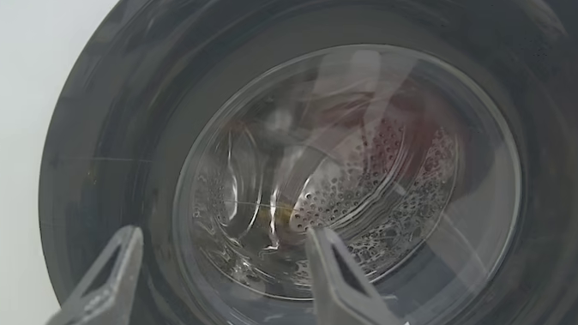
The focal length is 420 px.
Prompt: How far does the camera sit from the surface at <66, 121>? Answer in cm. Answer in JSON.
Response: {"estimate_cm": 28}

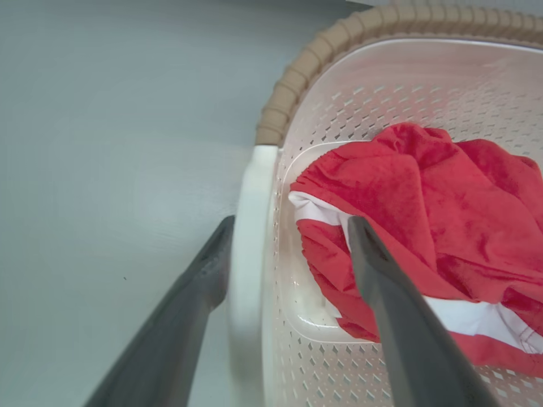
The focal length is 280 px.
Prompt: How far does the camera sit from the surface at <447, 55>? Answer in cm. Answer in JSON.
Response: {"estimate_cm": 13}

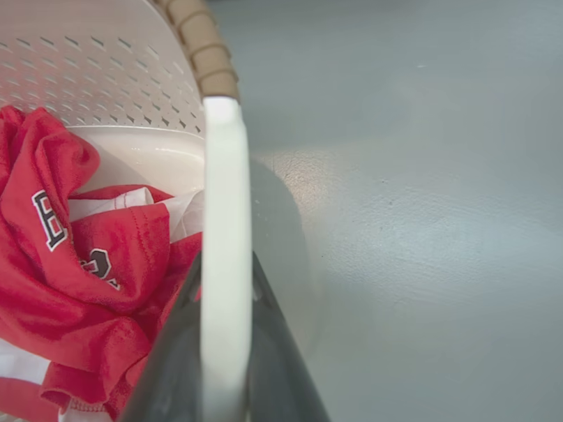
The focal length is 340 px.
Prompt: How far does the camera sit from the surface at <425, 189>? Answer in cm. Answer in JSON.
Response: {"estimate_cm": 22}

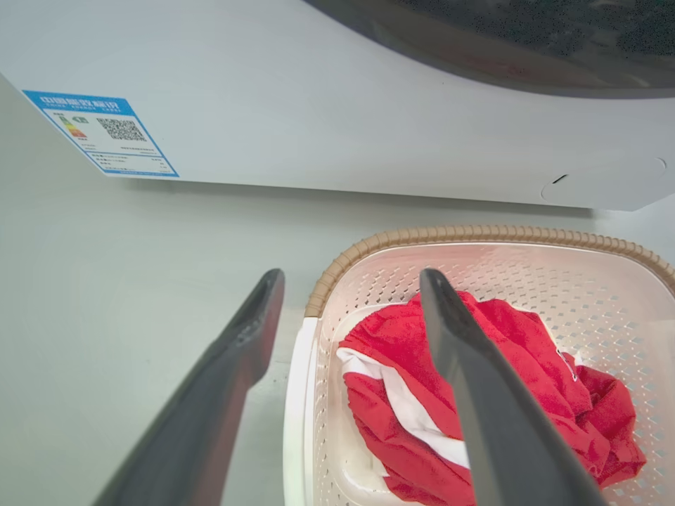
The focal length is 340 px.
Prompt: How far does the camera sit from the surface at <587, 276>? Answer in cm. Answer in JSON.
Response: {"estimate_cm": 27}

